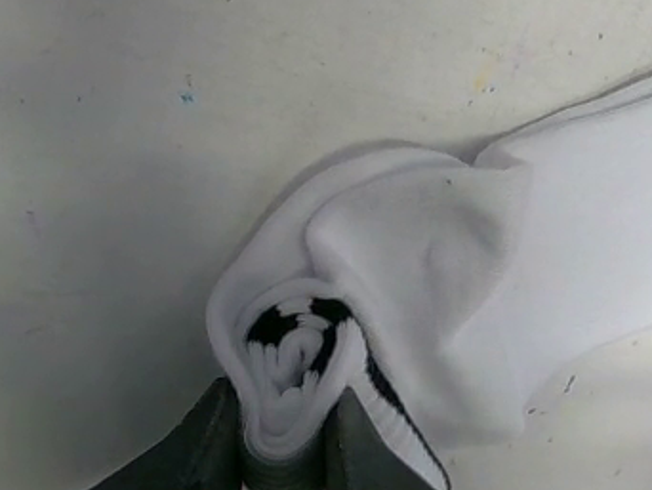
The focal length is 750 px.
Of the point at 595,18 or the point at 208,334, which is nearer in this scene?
the point at 208,334

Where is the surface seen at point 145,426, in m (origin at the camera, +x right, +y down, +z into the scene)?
(-0.037, 0.037, 0.150)

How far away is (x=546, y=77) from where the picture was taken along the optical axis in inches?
6.62

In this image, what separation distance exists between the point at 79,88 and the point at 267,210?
0.042 m

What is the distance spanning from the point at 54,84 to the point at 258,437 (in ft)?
0.225

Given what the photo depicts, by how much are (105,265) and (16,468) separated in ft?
0.145

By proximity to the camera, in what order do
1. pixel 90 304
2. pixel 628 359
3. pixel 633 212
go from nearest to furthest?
pixel 90 304 < pixel 633 212 < pixel 628 359

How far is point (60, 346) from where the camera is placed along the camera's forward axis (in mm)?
132

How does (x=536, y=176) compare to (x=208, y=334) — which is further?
(x=536, y=176)

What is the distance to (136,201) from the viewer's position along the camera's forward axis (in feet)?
0.421

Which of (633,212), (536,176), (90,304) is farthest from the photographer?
(633,212)

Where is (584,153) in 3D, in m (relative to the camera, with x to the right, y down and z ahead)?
(0.063, -0.022, 0.185)

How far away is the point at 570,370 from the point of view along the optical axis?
0.228 meters

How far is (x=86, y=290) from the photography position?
0.130 m

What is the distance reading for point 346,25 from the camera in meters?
0.136

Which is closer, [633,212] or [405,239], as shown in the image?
[405,239]

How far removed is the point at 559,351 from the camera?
0.702 feet

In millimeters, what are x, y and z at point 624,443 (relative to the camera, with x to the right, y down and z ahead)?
(110, 73, 271)

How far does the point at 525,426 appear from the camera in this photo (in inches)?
8.98

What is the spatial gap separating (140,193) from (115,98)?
1.7cm

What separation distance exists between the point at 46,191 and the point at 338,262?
0.191 ft

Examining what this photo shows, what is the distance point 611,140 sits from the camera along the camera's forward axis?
7.35 inches

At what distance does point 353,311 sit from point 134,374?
0.046 meters
